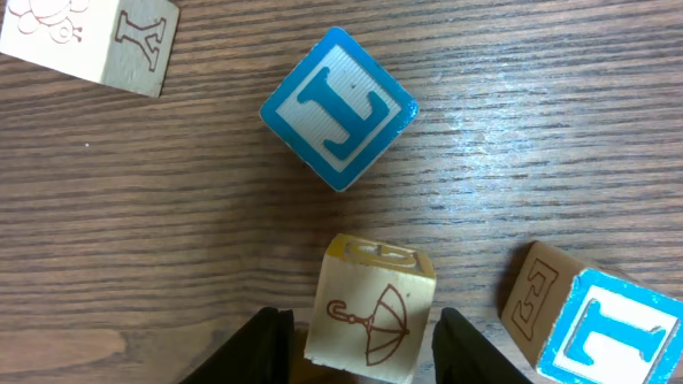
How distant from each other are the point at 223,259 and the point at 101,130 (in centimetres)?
6.7

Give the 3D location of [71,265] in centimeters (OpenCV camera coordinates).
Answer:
(-10.6, 2.9, 14.7)

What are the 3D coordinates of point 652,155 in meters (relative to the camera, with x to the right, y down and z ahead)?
(0.101, -0.012, 0.118)

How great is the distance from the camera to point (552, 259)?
0.353 feet

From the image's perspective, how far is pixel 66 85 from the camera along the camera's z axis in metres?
0.142

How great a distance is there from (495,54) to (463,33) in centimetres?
1.2

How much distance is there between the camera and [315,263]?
13.5 cm

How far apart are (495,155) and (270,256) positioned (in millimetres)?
86

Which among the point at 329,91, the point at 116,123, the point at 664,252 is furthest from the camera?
the point at 116,123

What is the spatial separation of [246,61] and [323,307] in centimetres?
8.9

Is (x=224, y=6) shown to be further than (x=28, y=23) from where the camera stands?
Yes

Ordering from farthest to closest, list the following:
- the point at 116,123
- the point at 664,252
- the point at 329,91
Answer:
1. the point at 116,123
2. the point at 664,252
3. the point at 329,91

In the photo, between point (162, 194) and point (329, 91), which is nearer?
point (329, 91)

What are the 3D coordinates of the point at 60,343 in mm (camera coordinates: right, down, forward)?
(-113, 61, 151)

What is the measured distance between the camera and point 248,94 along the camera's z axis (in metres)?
0.134

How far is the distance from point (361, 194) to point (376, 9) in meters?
0.063

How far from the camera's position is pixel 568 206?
122mm

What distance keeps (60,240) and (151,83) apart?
75 mm

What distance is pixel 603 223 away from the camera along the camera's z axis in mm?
121

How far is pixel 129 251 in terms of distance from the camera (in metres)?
0.144

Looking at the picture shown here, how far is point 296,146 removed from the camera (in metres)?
0.101

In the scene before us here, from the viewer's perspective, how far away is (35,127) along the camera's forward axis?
145 millimetres
